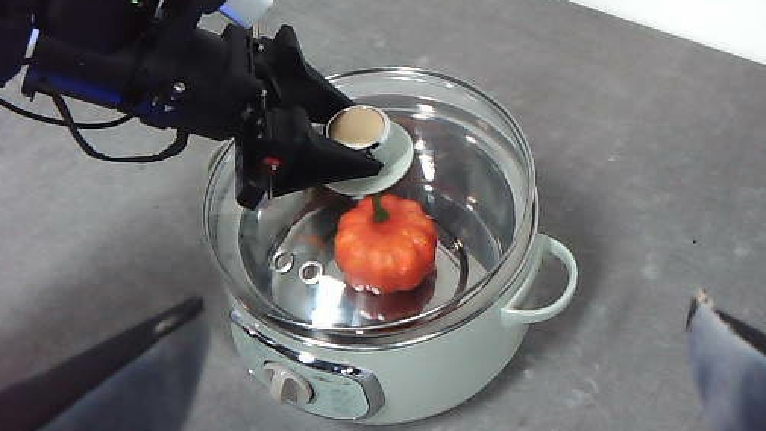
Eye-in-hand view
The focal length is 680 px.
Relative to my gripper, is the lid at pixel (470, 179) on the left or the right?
right
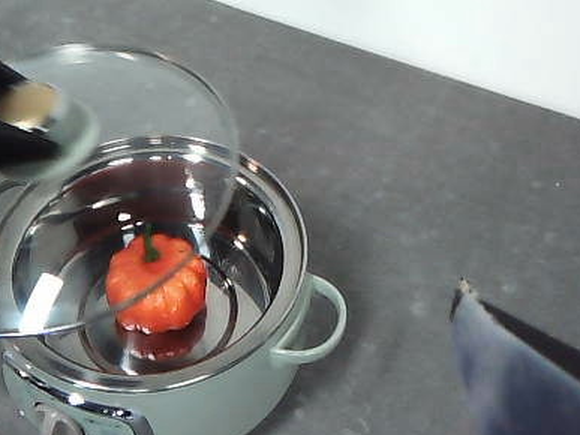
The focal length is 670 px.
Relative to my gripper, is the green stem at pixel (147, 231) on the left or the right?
left
